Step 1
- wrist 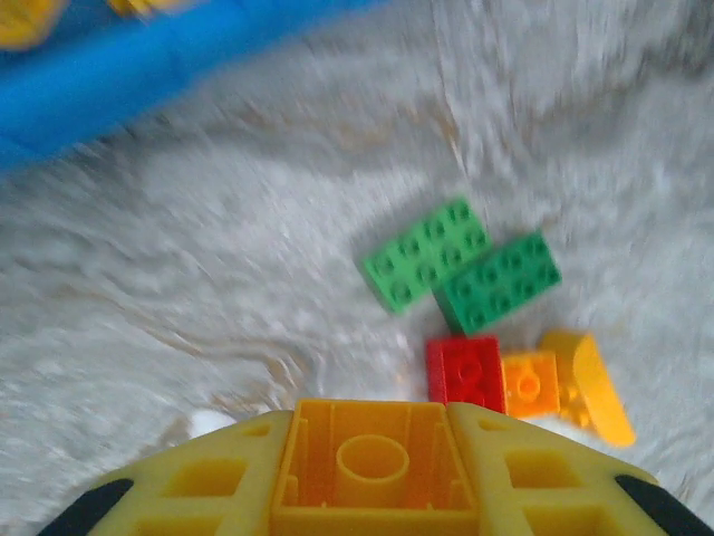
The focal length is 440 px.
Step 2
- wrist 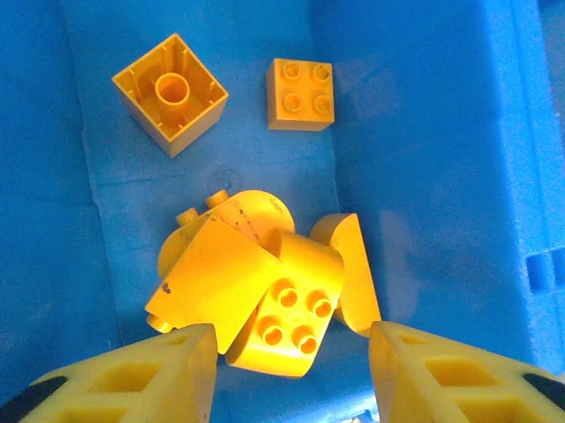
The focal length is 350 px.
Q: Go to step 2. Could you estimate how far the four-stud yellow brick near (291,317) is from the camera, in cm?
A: The four-stud yellow brick near (291,317) sits about 14.0 centimetres away.
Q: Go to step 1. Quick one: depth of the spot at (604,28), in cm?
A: Depth: 27.0 centimetres.
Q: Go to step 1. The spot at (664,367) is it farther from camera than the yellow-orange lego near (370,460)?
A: Yes.
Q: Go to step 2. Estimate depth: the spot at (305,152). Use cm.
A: The depth is 19.5 centimetres.
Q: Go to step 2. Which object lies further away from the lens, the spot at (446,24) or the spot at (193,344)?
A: The spot at (446,24), I'd say.
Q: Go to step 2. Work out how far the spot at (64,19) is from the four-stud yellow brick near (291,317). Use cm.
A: Best guess: 17.2 centimetres.
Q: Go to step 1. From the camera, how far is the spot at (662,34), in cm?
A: Around 28.0 centimetres.
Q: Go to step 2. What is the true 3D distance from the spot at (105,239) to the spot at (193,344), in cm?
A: Straight line: 11.1 centimetres.
